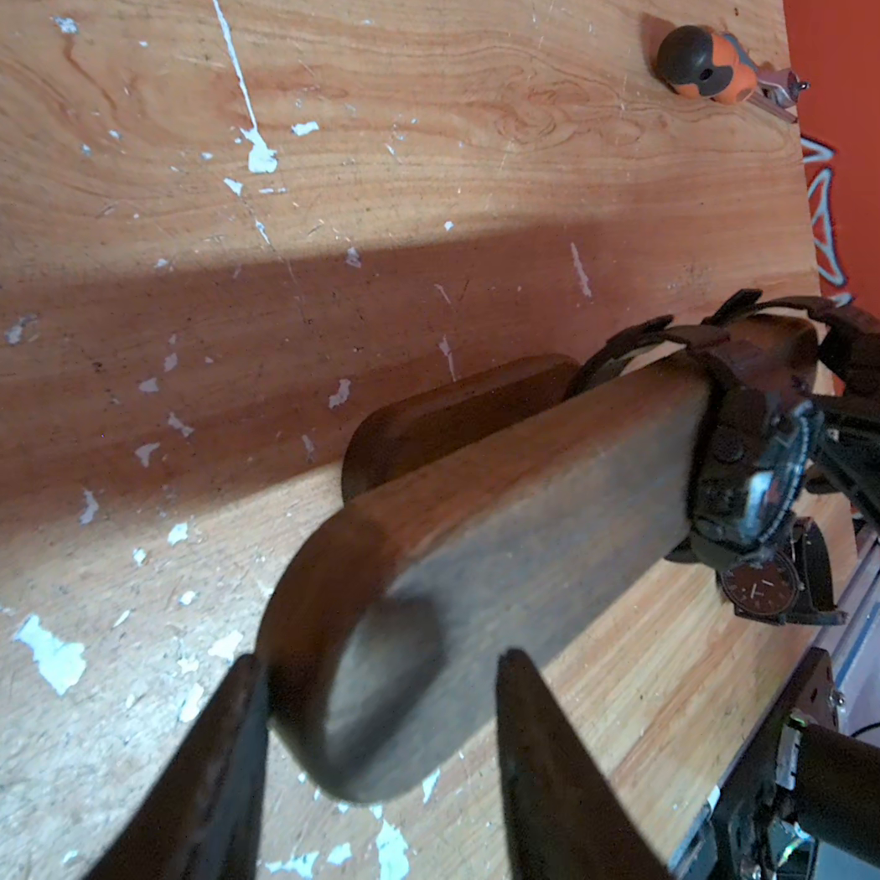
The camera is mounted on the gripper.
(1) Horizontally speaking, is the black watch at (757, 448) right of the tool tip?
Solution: yep
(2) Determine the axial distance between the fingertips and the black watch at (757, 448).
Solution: 6.4 centimetres
